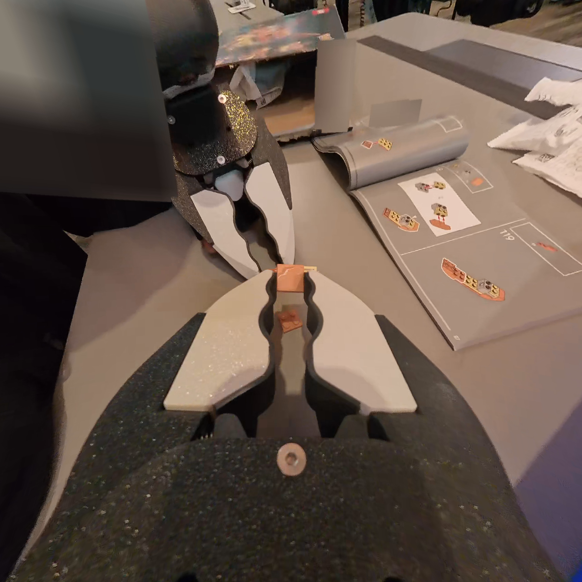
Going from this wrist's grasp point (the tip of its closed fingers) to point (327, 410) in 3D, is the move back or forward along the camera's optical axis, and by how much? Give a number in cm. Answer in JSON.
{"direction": "back", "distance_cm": 7.1}

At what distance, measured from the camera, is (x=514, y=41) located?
0.428m

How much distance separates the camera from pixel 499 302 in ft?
0.587

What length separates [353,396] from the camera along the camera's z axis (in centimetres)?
6.6

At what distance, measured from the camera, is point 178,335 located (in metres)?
0.084

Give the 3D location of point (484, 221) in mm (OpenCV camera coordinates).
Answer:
(174, -62, 219)

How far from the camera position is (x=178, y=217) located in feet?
0.993

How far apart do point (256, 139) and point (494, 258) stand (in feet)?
0.697

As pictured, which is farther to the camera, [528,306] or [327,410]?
[528,306]

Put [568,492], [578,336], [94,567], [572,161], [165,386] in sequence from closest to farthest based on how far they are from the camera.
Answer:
[94,567], [165,386], [568,492], [578,336], [572,161]

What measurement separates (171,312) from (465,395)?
0.234 metres

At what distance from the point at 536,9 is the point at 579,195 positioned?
2.982 meters

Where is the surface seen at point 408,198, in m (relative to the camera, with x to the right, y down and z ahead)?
(0.116, -0.091, 0.242)

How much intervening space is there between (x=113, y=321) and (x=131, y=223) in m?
0.143

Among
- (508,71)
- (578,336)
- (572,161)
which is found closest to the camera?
(578,336)

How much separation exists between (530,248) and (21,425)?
1.318 ft

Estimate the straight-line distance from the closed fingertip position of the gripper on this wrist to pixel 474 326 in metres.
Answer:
0.137

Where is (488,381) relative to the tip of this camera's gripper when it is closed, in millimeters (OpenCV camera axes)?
(125, 66, 10)

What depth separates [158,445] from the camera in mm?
55

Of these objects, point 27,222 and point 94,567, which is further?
point 27,222

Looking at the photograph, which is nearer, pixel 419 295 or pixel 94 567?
pixel 94 567

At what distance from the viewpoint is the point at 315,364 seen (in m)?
0.074

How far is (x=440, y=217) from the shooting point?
0.228 metres

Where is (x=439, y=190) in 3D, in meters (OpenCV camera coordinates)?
(0.146, -0.099, 0.242)

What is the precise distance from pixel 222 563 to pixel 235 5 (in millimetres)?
2671

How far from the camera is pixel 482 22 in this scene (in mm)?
1813

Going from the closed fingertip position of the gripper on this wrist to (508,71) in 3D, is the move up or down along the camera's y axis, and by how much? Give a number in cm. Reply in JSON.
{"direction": "up", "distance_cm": 32.4}
